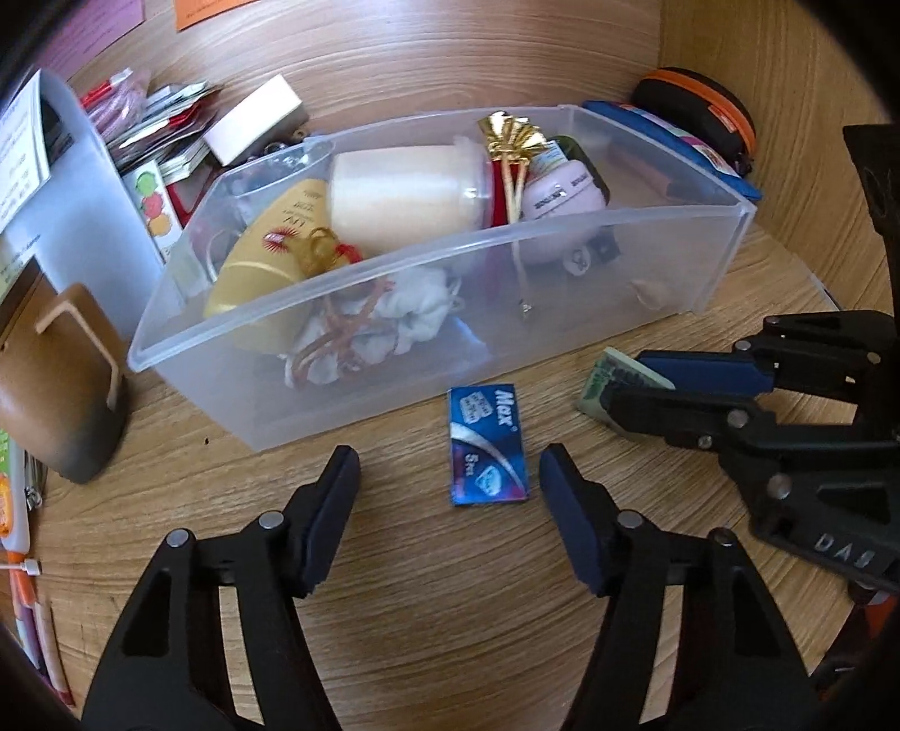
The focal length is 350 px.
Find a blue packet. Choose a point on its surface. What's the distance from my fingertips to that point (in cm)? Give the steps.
Where the fingertips would meet: pixel (449, 453), depth ≈ 13.1 cm
Blue packet: pixel (485, 432), depth ≈ 12.5 cm
Ahead = object depth - fingertip depth = 12.5 - 13.1 = -0.6 cm
Right of the fingertips ≈ 1.3 cm
Down from the fingertips ≈ -1.0 cm
Straight-line distance = √(ahead² + right² + down²) = √((-0.6)² + 1.3² + (-1.0)²) = 1.7 cm
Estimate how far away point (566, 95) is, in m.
0.287
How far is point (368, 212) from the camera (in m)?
0.125
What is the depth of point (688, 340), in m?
0.155
